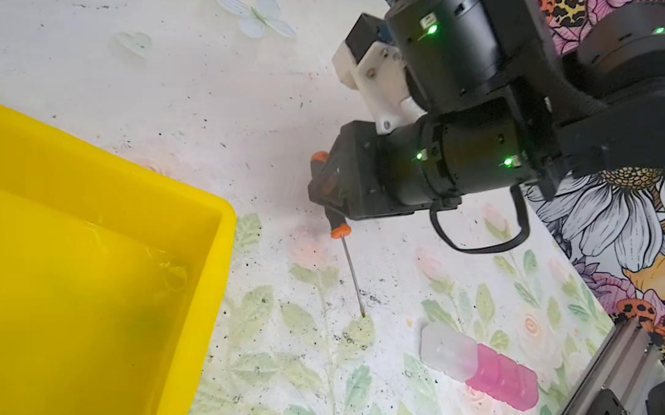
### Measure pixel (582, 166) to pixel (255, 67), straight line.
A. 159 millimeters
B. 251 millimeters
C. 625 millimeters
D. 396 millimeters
D

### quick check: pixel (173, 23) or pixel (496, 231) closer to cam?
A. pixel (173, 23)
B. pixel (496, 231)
A

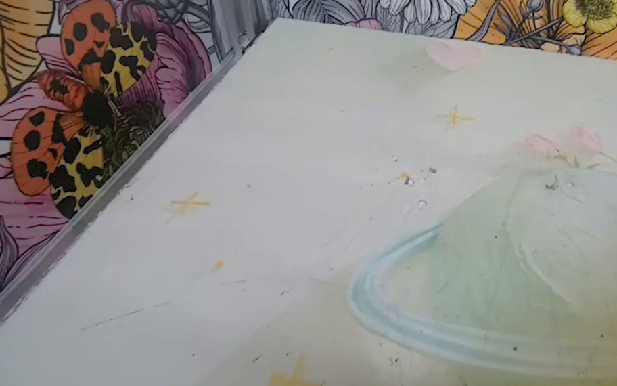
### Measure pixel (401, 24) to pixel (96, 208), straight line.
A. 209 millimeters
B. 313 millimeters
B

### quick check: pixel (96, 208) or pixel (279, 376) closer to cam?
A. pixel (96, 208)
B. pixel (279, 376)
B

